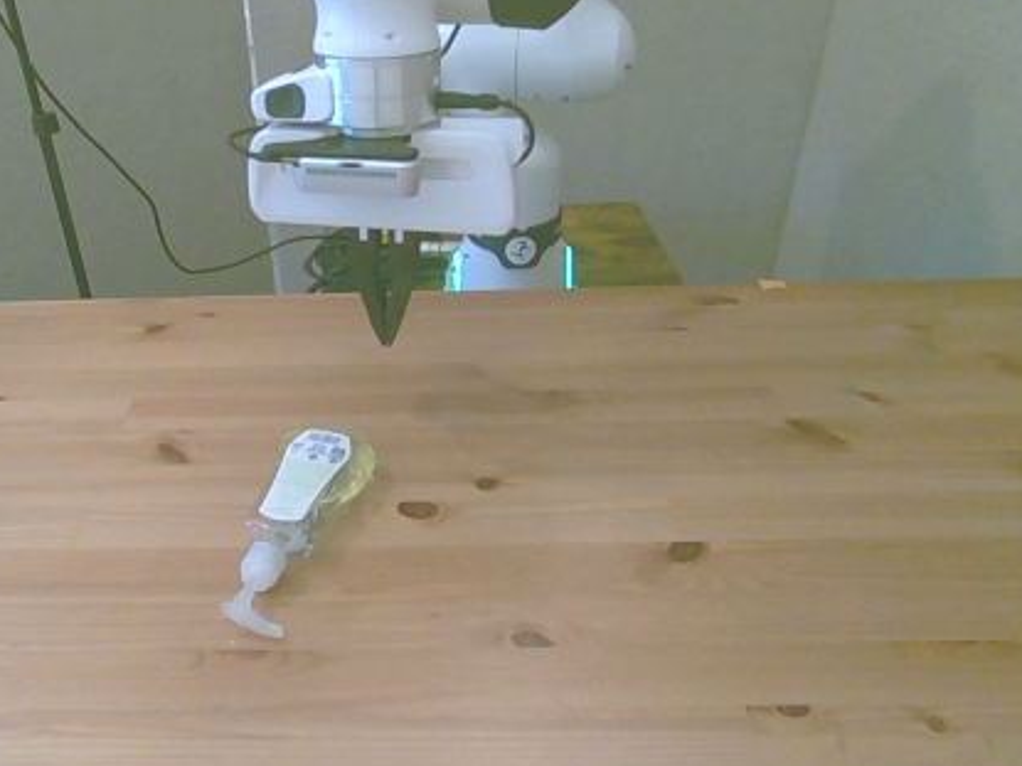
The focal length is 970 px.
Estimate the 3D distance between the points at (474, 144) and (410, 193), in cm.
5.8
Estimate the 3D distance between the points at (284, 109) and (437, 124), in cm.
10.5
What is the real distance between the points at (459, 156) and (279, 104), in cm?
12.8
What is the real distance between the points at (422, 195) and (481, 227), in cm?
4.7
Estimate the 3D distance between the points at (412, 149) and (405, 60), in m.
0.063
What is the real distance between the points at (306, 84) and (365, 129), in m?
0.051
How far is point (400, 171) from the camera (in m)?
0.676
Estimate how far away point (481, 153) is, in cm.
65.0
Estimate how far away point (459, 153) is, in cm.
65.5
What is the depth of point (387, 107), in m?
0.633
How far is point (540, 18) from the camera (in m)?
0.666
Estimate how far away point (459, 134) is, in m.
0.650
